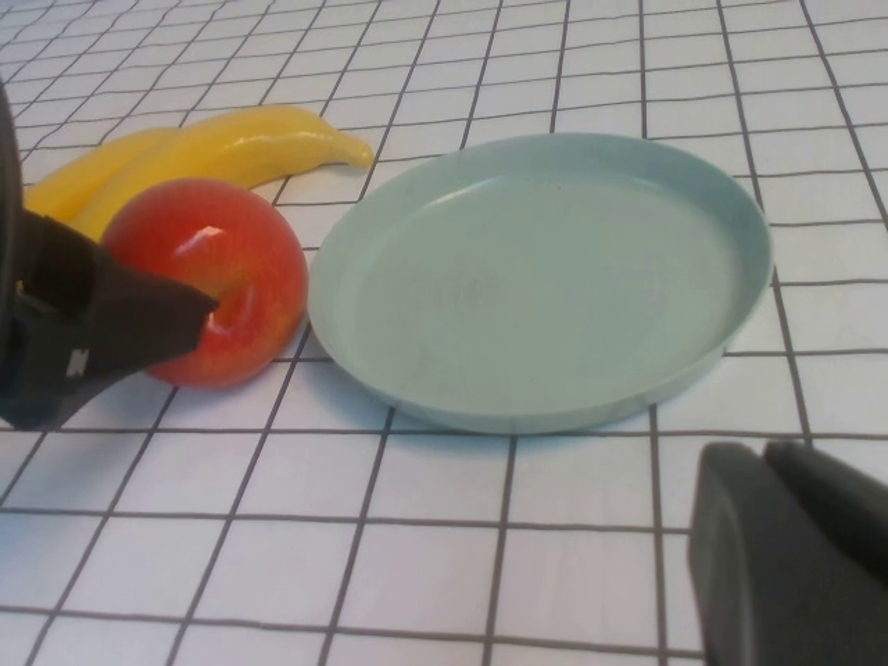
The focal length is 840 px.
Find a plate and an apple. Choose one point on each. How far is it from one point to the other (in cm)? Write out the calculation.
Plate: pixel (547, 283), depth ≈ 36.4 cm
Apple: pixel (208, 235), depth ≈ 32.3 cm
Gap in the image plane ≈ 13.6 cm
Depth gap = 36.4 - 32.3 = 4.1 cm
Distance = sqrt(gap in the image plane^2 + depth gap^2) = sqrt(13.6^2 + 4.1^2) = 14.2 cm
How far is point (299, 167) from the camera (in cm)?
46.9
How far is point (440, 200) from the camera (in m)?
0.419
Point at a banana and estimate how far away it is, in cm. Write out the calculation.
Position in the image: (254, 146)
Edges: (97, 193), (335, 129)
Span in the image = sqrt((335 - 97)^2 + (193 - 129)^2) = 246 px
Actual span ≈ 13.1 cm
Depth = focal length * actual span / span in the image = 840 * 13.1 / 246 = 44.7 cm
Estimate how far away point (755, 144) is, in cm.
42.1
